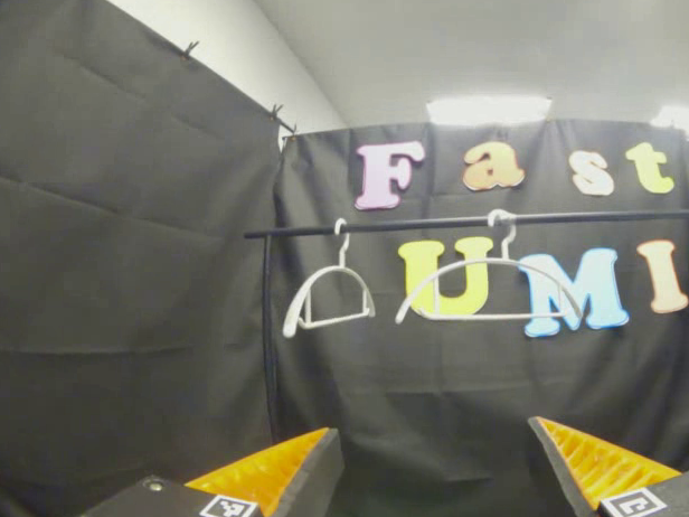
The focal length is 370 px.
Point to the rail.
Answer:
[484, 221]

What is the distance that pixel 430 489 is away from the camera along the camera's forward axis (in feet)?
3.055

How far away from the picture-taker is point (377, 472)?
1.010 metres

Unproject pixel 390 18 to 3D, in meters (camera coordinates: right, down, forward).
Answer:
(0.204, -1.812, 1.869)

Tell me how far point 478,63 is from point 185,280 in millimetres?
2639

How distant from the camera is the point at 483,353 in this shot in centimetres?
104.3

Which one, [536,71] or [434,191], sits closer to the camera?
[434,191]

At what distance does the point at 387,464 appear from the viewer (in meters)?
1.008

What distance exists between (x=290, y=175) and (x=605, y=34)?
241.6cm

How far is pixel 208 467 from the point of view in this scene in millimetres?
846

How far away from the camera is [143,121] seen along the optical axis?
2.959 ft

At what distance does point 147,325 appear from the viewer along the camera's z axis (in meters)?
0.855

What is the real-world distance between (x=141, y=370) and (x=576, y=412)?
4.233 ft

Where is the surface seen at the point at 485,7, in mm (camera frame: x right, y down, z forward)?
(788, -1840, 1611)

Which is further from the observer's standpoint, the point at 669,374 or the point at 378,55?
the point at 378,55

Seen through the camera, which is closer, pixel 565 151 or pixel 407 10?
pixel 565 151

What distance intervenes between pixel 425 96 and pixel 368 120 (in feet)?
2.333

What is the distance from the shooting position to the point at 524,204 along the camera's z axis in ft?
3.905
